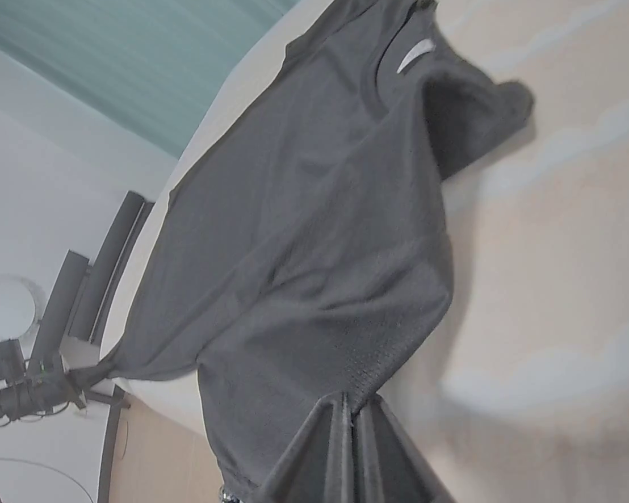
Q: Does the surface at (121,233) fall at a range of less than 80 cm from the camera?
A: no
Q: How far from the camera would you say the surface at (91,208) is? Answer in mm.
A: 1975 mm, roughly.
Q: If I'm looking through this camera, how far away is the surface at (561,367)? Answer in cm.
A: I'd say 6.5 cm.
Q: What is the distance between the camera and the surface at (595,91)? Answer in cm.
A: Looks like 7.9 cm.
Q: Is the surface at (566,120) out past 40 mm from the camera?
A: yes
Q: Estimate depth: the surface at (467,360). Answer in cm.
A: Depth: 8.8 cm.
